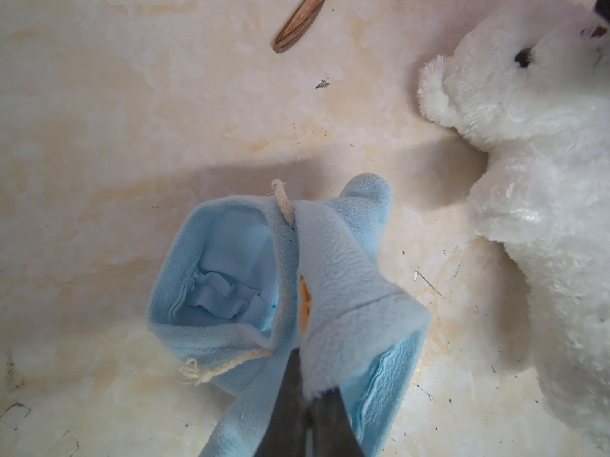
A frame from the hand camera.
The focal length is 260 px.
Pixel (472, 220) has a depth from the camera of 19 centimeters.
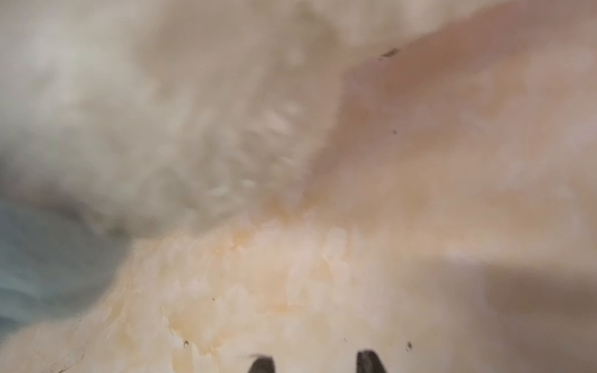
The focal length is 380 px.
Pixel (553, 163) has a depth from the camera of 15 centimeters.
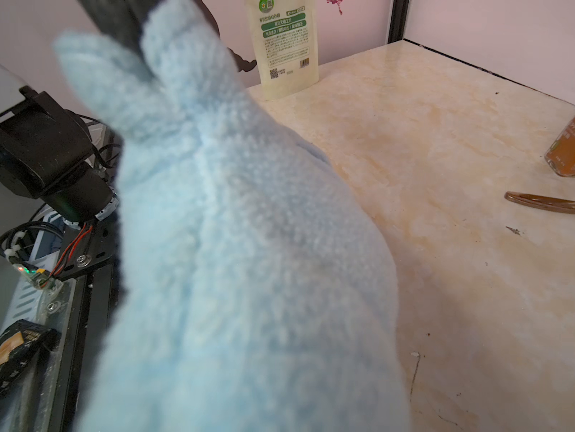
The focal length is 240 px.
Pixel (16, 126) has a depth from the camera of 24 centimeters.
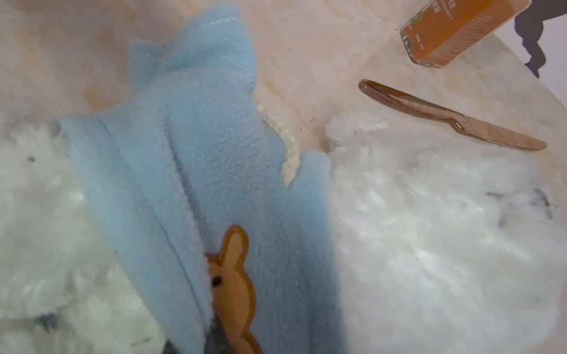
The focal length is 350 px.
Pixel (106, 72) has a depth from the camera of 20 centimeters.
